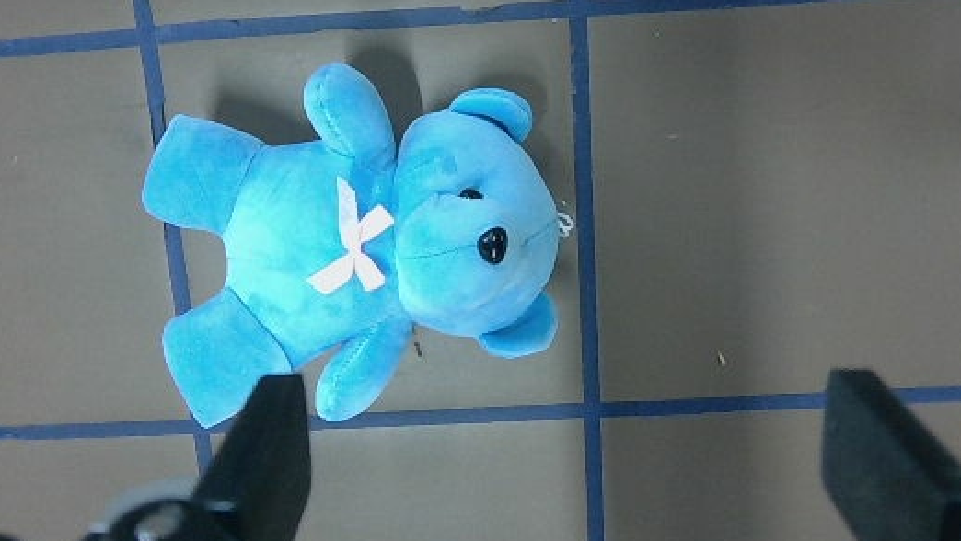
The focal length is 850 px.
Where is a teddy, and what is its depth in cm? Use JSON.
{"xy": [359, 241], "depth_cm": 41.5}
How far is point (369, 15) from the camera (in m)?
0.462
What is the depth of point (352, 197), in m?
0.418
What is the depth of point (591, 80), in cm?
46.5
